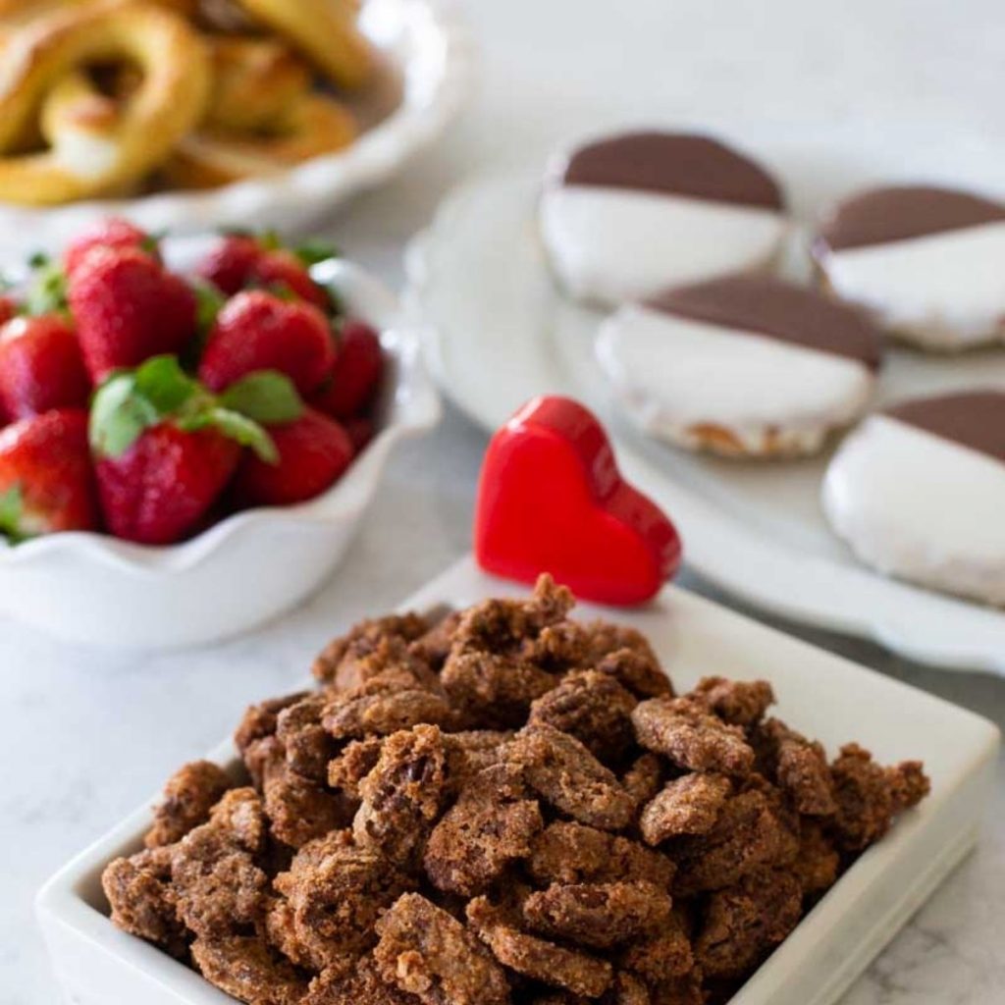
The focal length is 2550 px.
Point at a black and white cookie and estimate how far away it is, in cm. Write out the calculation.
Location: (741, 366)
Edge pixels: (598, 358), (875, 372)
Span in the image = √((875 − 598)² + (372 − 358)²) = 277 px
True span ≈ 7.0 cm
Depth = focal length × true span / span in the image = 2550 × 7.0 / 277 = 64.4 cm
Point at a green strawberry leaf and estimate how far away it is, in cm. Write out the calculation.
Location: (234, 430)
Edge pixels: (183, 416), (279, 451)
Span in the image = √((279 − 183)² + (451 − 416)²) = 102 px
True span ≈ 2.2 cm
Depth = focal length × true span / span in the image = 2550 × 2.2 / 102 = 55.0 cm
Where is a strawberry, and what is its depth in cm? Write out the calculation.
Location: (173, 447)
Edge pixels: (102, 501), (278, 374)
Span in the image = √((278 − 102)² + (501 − 374)²) = 217 px
True span ≈ 4.7 cm
Depth = focal length × true span / span in the image = 2550 × 4.7 / 217 = 55.2 cm
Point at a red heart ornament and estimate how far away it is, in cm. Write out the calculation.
Location: (569, 508)
Edge pixels: (495, 436), (654, 595)
Span in the image = √((654 − 495)² + (595 − 436)²) = 225 px
True span ≈ 4.9 cm
Depth = focal length × true span / span in the image = 2550 × 4.9 / 225 = 55.5 cm
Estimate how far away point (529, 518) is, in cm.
55.2
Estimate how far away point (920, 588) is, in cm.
58.6
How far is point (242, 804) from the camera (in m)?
0.48
